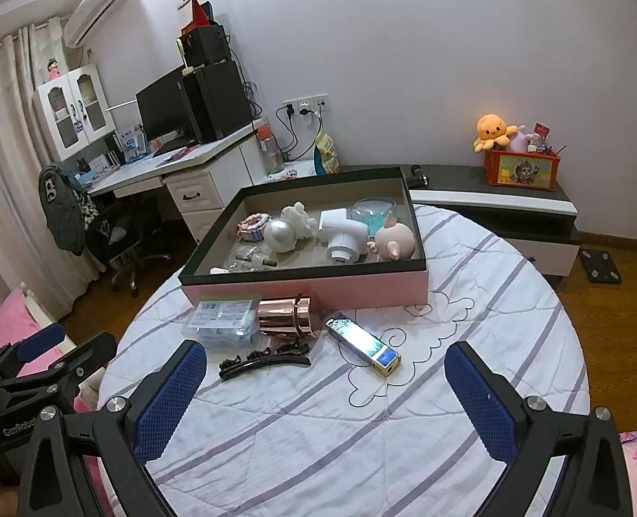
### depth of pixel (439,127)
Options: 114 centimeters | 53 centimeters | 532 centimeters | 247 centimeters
114 centimeters

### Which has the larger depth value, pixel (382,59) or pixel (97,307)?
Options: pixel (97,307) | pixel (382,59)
pixel (97,307)

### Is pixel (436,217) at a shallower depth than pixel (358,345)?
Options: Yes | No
No

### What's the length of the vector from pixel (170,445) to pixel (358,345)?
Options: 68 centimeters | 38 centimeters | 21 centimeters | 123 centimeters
21 centimeters

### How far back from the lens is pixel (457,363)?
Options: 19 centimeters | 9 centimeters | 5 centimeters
9 centimeters

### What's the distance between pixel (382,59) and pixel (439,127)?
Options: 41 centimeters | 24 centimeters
41 centimeters

